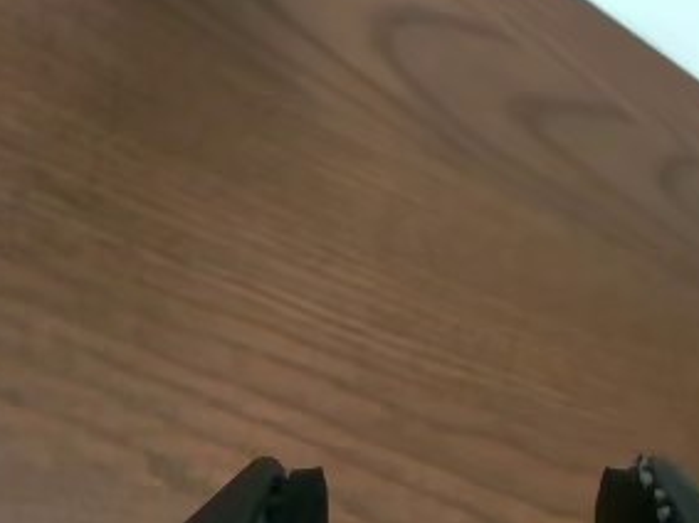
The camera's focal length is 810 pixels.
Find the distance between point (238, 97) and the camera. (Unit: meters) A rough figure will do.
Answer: 0.38 m
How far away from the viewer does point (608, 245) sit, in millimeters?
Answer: 501 mm
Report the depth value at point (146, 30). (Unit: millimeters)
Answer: 363 mm
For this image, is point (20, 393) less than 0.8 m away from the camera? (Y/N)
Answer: Y
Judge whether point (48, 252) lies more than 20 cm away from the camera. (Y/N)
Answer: Y
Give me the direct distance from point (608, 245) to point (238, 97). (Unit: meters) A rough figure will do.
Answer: 0.26 m
